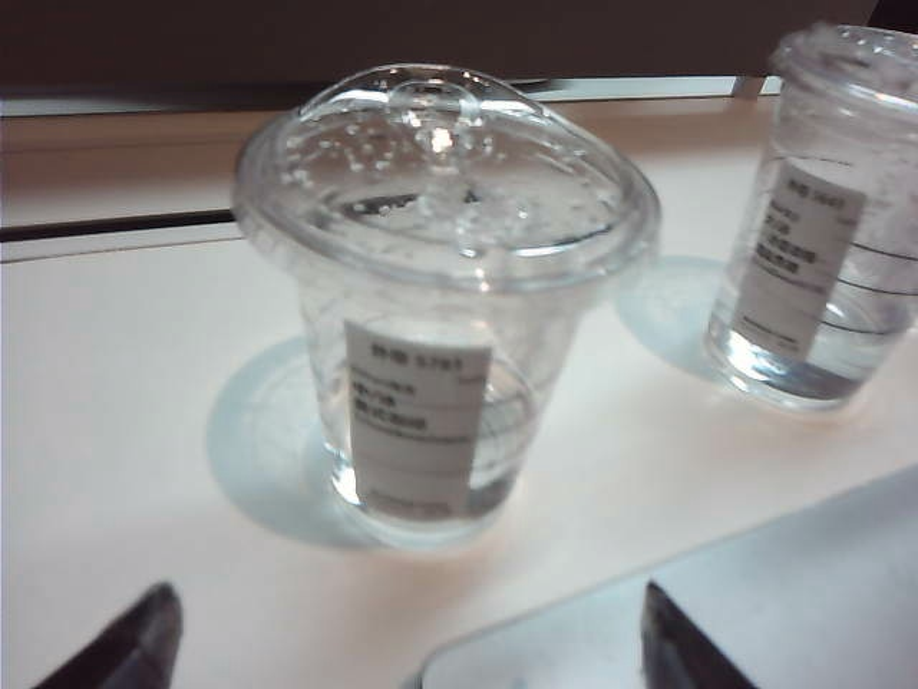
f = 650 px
### To crop away whatever lies beyond the laptop located at x=803, y=589, on the side opposite the coffee cup located at x=438, y=302, which edge of the image would you trim, right or left? Return JSON.
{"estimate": "right"}

### If the arm picks up the coffee cup located at x=438, y=302 and sets it down on the laptop located at x=803, y=589, is its sideways motion in the image leftward? Return JSON.
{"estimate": "no"}

### Ranking the objects by how close they appear to the image's bottom edge, closest first, does the coffee cup located at x=438, y=302 rank above the laptop located at x=803, y=589? Return JSON.
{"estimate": "no"}

### Taking image rows numbered from the bottom, is the row of the coffee cup located at x=438, y=302 minus the row of the laptop located at x=803, y=589 negative or positive? Return JSON.
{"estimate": "positive"}

